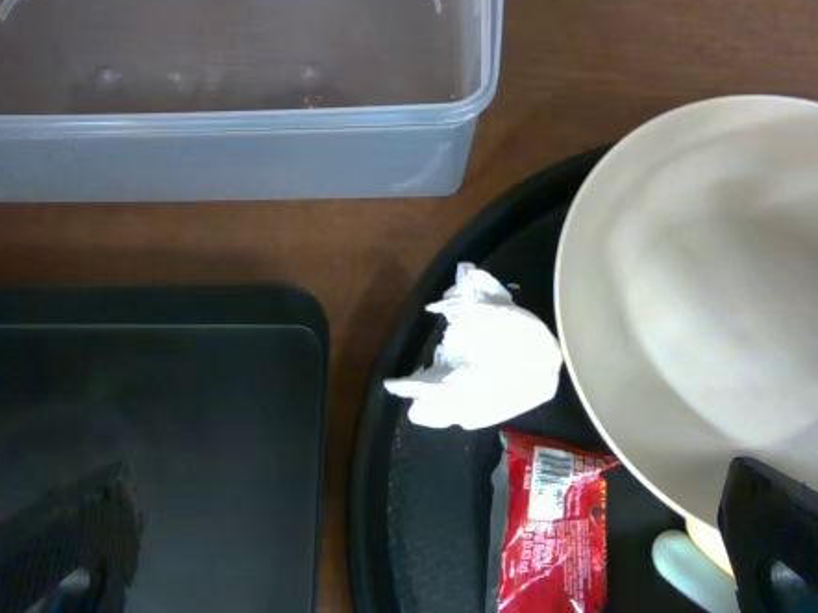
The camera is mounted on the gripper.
Input: Printing this photo line by line beginning at the top, would the white tissue start printing later than the red sachet seen at (x=550, y=484)?
Output: no
Input: If a vertical line through the gripper splits the frame and I delete the piece holding the red sachet seen at (x=550, y=484), is it the left or right piece that gets deleted?
Output: right
Input: If someone looks at this photo as it is, which side, right or left, should they search for the red sachet seen at (x=550, y=484)?
Output: right
